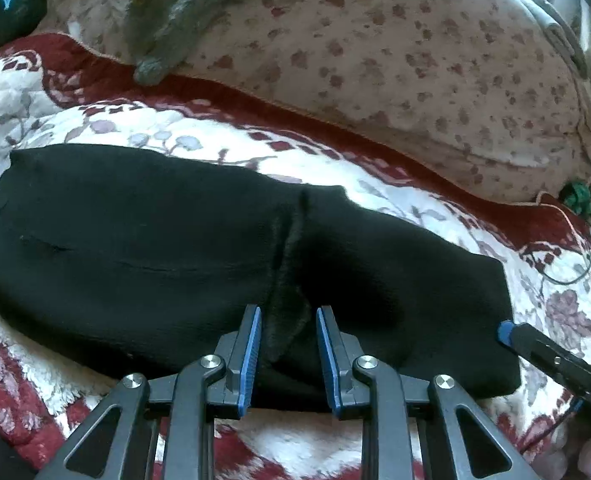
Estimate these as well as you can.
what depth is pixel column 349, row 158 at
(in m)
0.312
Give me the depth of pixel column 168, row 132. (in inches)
9.0
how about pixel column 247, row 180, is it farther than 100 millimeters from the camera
yes
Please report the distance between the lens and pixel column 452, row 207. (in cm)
33.2
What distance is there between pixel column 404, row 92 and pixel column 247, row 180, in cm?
35.0
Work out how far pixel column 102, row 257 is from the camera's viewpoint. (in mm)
107
